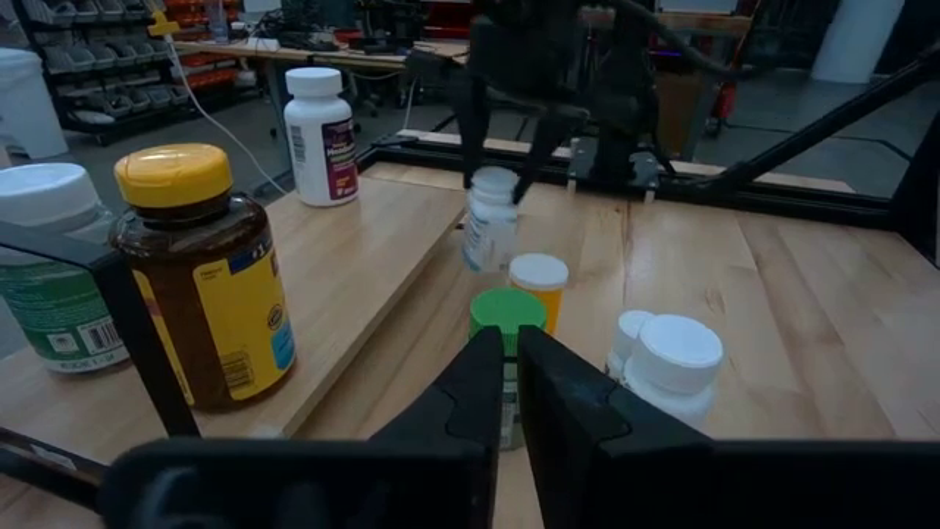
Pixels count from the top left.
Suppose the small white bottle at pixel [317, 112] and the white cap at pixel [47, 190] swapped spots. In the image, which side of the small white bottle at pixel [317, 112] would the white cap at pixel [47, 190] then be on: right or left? right
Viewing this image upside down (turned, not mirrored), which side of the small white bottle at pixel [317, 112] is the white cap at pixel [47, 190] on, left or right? right
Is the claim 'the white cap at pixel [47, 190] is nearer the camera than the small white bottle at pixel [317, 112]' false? no
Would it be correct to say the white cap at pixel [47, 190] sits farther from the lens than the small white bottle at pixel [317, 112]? no
